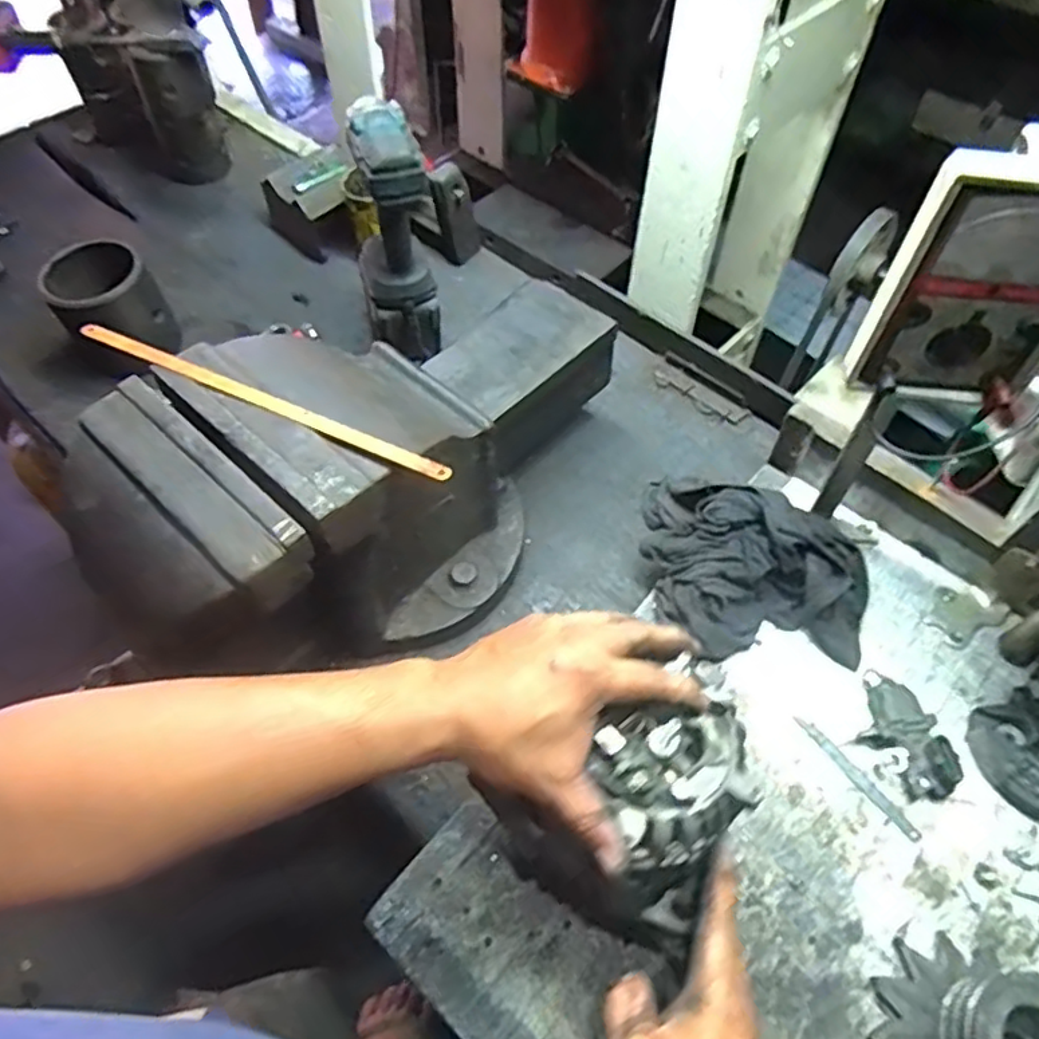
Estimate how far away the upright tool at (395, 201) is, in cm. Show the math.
Opposite edges: (382, 99), (410, 361)
Real size parallel to the image plane ≈ 28.6 cm
Size in the image = √((410 − 382)² + (361 − 99)²) = 263 px
Focal length ≈ 750 px
Distance from the camera = focal length × real size / size in the image = 750 × 28.6 / 263 = 81.6 cm
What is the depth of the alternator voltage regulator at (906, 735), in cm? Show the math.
Opposite edges: (863, 680), (961, 780)
Real size parallel to the image plane ≈ 11.8 cm
Size in the image = √((961 − 863)² + (780 − 680)²) = 140 px
Distance from the camera = focal length × real size / size in the image = 750 × 11.8 / 140 = 63.2 cm
